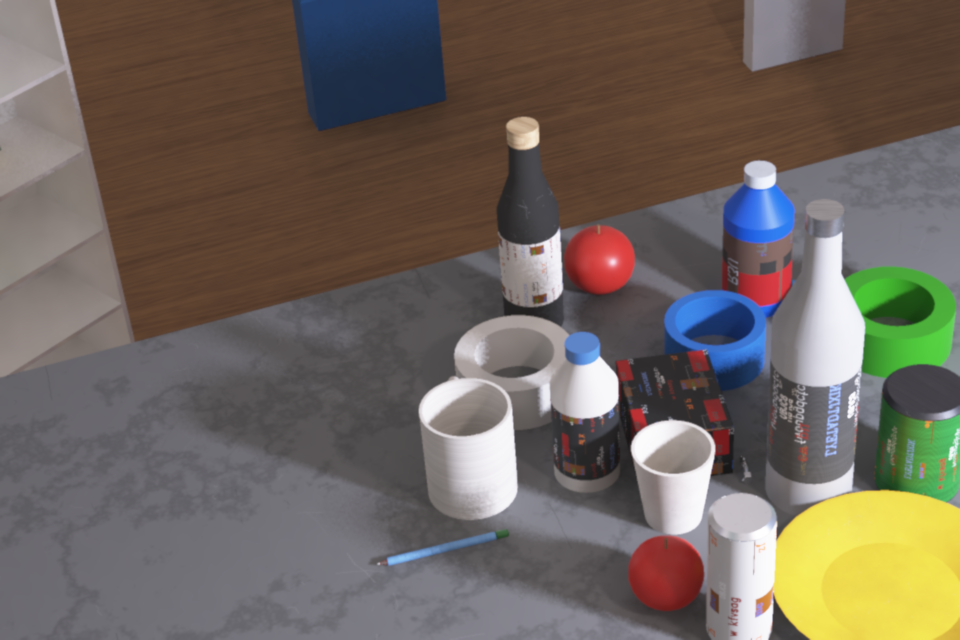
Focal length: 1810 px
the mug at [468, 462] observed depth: 157 cm
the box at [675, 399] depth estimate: 164 cm
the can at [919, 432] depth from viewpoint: 153 cm
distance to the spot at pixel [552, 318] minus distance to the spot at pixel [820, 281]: 35 cm
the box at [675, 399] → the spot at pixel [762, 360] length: 14 cm
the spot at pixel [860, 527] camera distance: 156 cm
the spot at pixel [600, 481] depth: 163 cm
